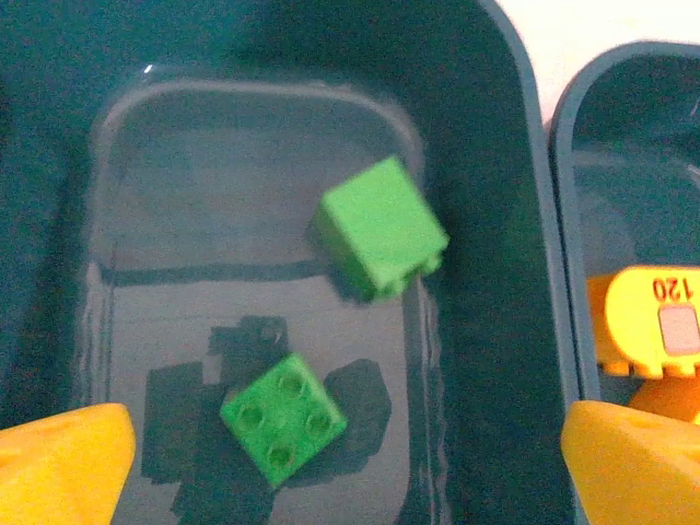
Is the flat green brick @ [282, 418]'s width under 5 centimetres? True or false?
true
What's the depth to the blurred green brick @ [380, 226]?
15.0 centimetres
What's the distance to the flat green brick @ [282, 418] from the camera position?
14.3 centimetres
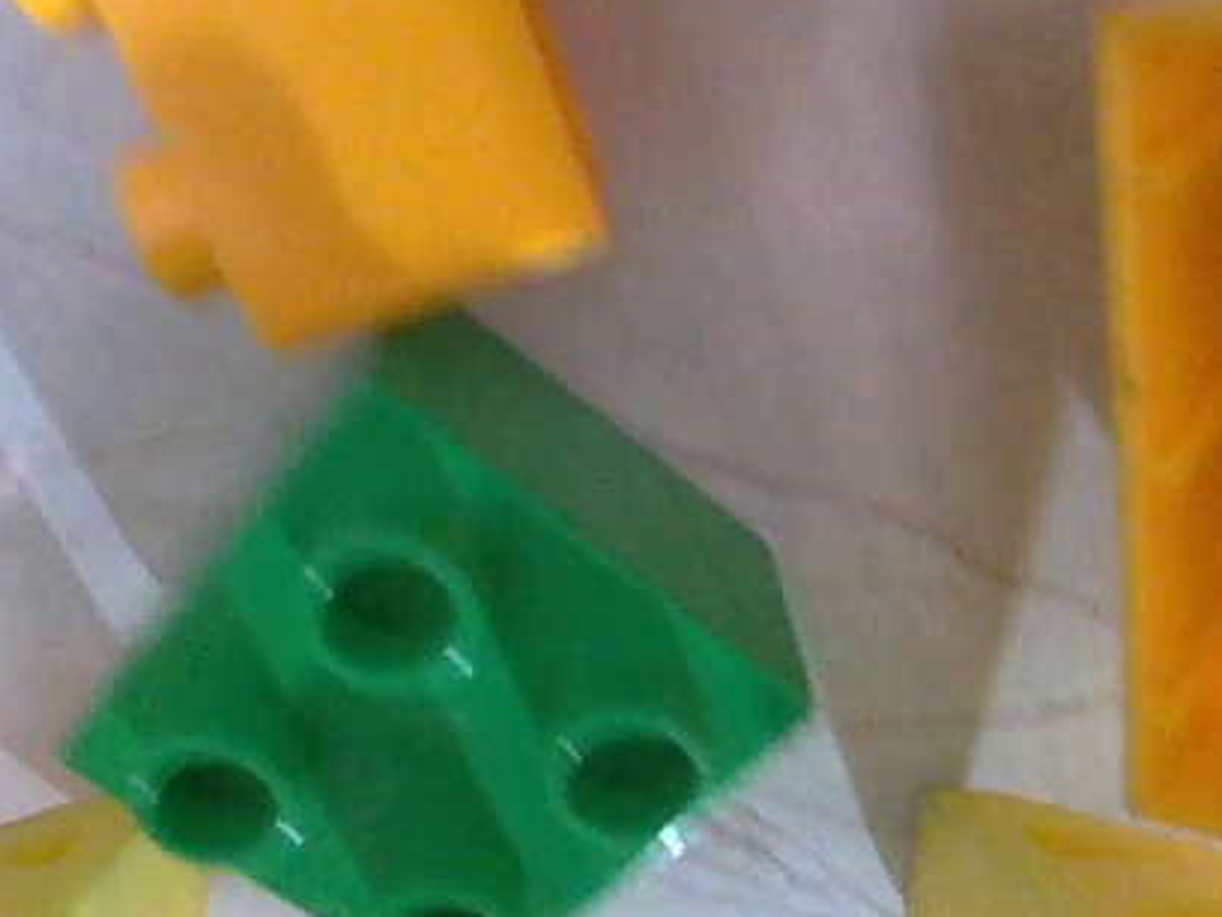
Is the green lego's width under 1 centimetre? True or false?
false
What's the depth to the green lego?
6.6 centimetres
